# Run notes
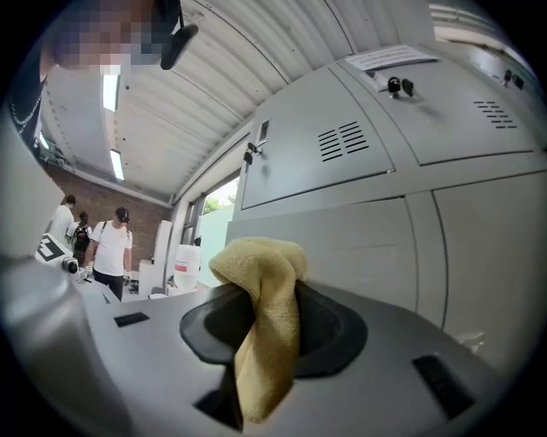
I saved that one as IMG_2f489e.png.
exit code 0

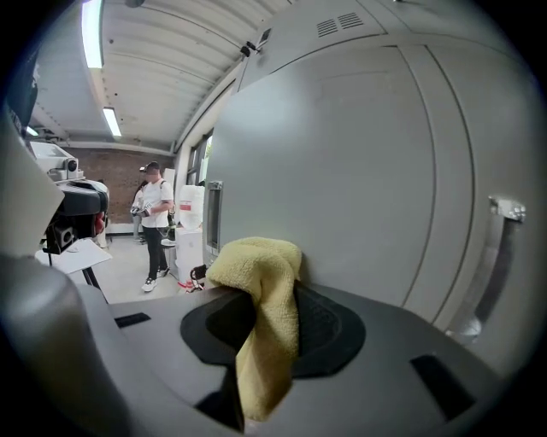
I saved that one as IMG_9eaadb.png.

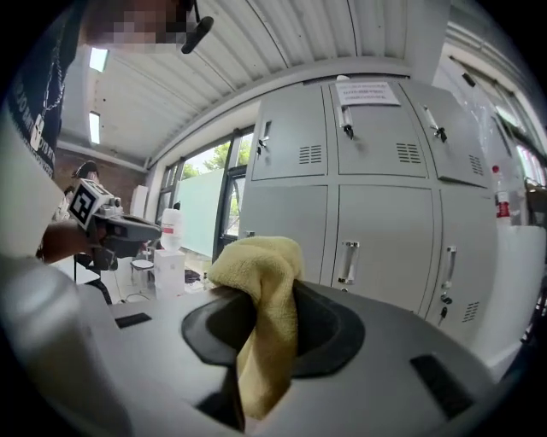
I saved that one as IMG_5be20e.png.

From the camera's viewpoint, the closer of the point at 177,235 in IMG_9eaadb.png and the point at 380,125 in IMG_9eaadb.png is the point at 380,125 in IMG_9eaadb.png.
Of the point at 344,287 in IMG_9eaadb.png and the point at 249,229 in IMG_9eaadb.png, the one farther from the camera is the point at 249,229 in IMG_9eaadb.png.
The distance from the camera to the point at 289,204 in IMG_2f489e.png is 7.4 inches.
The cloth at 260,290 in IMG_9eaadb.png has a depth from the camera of 3.3 inches.
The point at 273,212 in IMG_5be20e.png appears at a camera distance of 15.4 inches.
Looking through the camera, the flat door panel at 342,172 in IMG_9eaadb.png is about 3.2 inches away.
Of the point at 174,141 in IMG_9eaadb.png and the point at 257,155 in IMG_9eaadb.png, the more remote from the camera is the point at 174,141 in IMG_9eaadb.png.
